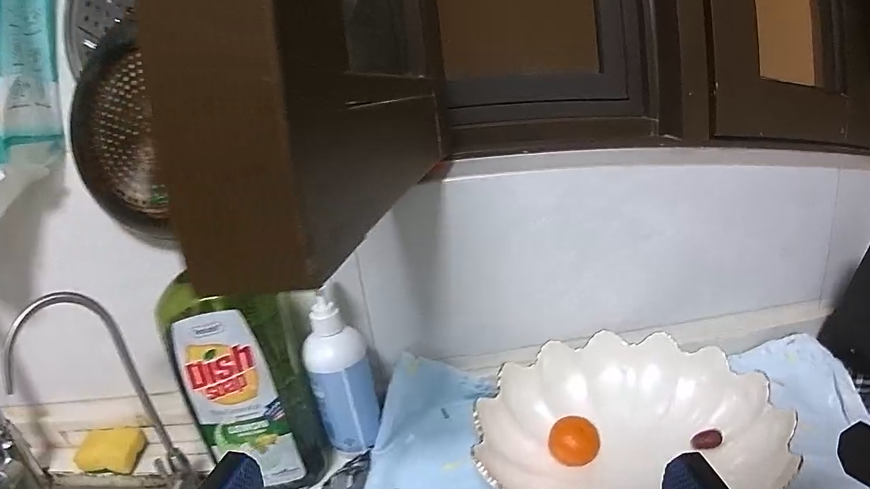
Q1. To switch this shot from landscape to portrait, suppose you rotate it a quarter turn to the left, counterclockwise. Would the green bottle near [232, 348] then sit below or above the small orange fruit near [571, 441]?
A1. Below

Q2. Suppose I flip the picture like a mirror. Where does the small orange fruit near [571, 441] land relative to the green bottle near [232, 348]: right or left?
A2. Left

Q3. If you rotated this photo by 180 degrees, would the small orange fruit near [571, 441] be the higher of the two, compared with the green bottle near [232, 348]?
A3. Yes

